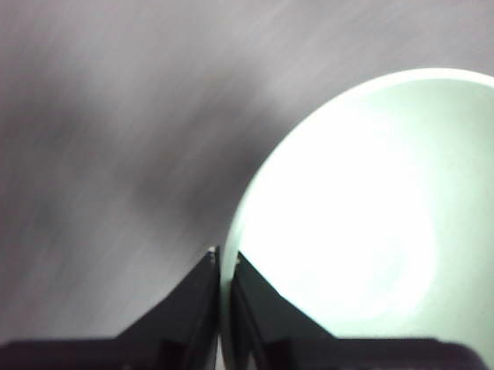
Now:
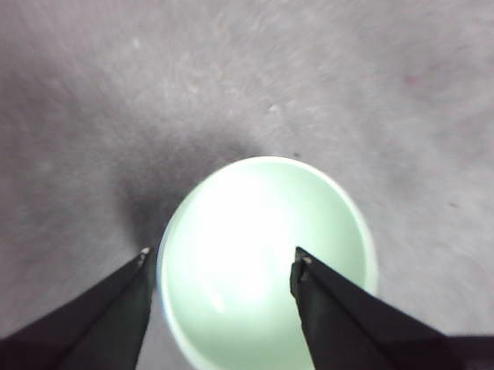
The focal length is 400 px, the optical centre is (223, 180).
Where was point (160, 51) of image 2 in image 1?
[271, 43]
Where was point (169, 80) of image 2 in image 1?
[277, 69]
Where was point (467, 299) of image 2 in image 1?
out of view
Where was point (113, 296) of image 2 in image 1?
on the gripper
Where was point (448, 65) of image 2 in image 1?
out of view
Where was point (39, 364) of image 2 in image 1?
on the gripper
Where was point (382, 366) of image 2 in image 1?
on the gripper
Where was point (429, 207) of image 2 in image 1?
out of view
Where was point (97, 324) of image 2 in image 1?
on the gripper
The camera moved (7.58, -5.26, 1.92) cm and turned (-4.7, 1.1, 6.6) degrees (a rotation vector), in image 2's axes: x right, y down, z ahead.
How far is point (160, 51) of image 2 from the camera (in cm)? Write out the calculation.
Same point in image 1: (271, 43)
Lens distortion: small
Corrected for the turn = (271, 43) rotated by (4.7, -1.1, -6.6) degrees = (246, 1)
Parallax in x = 246 - 160 = 86 px
Pixels from centre = 246 - 223 = 23 px
Depth = (focal length × move right - pixels from centre × move ahead) / parallax = (400 × 7.58 - 23 × 1.92) / 86 = (3032 - 44.16) / 86 = 2987.84 / 86 = 34.7 cm
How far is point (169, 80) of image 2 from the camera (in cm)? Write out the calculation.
Same point in image 1: (277, 69)
Lens distortion: small
Corrected for the turn = (277, 69) rotated by (4.7, -1.1, -6.6) degrees = (255, 28)
Parallax in x = 255 - 169 = 86 px
Pixels from centre = 255 - 223 = 32 px
Depth = (focal length × move right - pixels from centre × move ahead) / parallax = (400 × 7.58 - 32 × 1.92) / 86 = (3032 - 61.44) / 86 = 2970.56 / 86 = 34.5 cm
